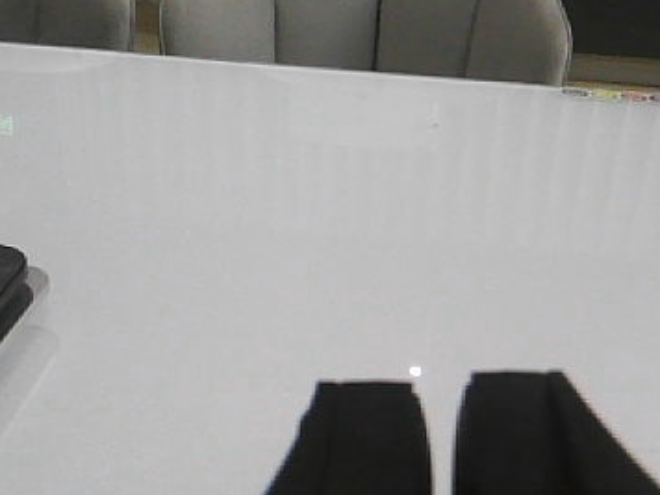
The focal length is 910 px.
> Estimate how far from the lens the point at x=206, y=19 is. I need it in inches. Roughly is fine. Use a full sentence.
From where the picture was taken, the point at x=206, y=19 is about 42 in away.
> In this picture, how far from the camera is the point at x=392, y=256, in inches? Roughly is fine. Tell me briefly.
The depth of the point at x=392, y=256 is 22 in.
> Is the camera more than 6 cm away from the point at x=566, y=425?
yes
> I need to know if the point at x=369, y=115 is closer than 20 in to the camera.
no
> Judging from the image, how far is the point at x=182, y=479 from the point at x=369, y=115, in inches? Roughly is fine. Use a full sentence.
A straight line from the point at x=182, y=479 to the point at x=369, y=115 would be 17 in long.
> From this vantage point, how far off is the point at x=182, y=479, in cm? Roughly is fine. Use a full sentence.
The camera sees the point at x=182, y=479 at a depth of 38 cm.
